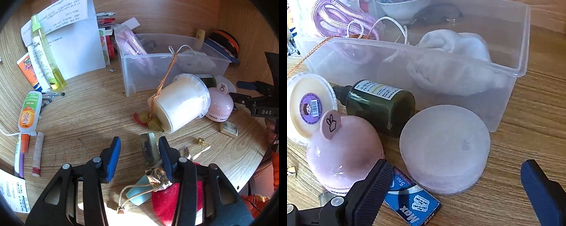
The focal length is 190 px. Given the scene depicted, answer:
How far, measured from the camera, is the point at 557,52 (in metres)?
0.239

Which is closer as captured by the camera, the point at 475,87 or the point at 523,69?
the point at 523,69

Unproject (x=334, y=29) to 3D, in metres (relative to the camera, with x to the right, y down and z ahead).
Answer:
(-0.120, -0.103, 0.206)

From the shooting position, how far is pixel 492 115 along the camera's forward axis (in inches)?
5.76

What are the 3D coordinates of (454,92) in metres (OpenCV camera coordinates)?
(0.021, -0.016, 0.146)

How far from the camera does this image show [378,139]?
0.141 m

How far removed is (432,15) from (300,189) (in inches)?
11.22

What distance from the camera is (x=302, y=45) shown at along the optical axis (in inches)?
7.51

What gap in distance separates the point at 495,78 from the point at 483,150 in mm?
49

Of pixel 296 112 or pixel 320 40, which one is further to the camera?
pixel 320 40

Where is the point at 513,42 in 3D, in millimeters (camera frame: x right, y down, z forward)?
(118, -100, 234)

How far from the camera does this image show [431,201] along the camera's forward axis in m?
0.125

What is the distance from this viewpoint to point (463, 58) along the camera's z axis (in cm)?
11.7

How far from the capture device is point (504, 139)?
157 millimetres

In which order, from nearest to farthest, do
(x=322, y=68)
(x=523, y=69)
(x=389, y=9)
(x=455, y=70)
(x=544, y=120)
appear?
(x=523, y=69) → (x=455, y=70) → (x=544, y=120) → (x=322, y=68) → (x=389, y=9)

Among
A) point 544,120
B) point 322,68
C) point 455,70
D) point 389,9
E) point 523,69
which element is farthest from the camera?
point 389,9

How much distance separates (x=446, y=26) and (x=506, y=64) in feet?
0.370

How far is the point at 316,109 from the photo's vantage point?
16.4cm

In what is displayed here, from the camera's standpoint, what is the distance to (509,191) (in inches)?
5.00

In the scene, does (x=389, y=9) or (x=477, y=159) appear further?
(x=389, y=9)

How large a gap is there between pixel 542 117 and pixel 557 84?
6.5 centimetres

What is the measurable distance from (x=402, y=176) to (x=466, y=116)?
0.218 feet

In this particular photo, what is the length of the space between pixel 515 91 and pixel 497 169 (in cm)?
9.6
